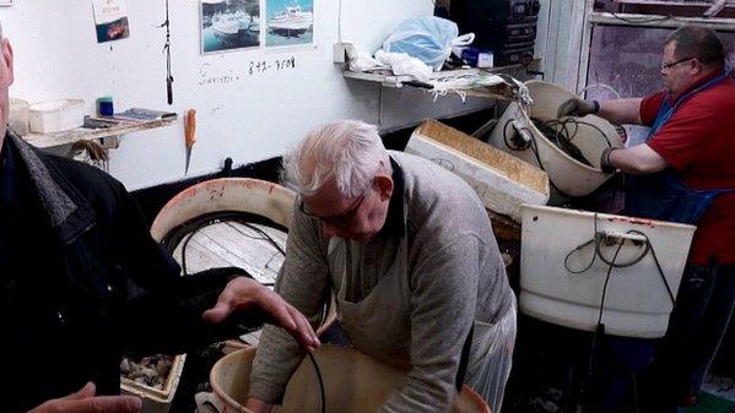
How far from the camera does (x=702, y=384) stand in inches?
170

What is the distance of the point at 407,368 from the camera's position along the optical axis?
81.6 inches

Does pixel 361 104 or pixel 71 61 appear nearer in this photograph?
pixel 71 61

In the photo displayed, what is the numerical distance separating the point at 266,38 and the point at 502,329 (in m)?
1.64

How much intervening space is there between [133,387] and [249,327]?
0.85 metres

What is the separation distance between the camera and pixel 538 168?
3.68 metres

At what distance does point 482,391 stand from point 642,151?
5.38 feet

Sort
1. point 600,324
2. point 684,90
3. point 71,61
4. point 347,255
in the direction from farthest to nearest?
point 684,90 → point 600,324 → point 71,61 → point 347,255

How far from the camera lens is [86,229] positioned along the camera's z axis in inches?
53.5

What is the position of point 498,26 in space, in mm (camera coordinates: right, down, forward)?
(700, -976, 4324)

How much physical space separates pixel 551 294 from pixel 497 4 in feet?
6.03

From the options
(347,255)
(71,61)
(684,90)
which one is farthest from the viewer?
(684,90)

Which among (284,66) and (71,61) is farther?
(284,66)

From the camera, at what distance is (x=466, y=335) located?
6.51 feet

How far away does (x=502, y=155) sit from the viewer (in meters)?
3.57

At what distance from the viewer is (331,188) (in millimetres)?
1819

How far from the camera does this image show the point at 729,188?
3582 mm

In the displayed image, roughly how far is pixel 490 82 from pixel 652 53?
52.0 inches

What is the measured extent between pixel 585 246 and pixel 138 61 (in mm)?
1801

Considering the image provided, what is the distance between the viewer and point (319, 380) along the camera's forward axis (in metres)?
2.07

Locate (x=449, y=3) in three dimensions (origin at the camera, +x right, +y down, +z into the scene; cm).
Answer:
(44, -112, 436)

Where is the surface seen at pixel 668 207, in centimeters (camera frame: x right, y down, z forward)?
(134, 1, 367)
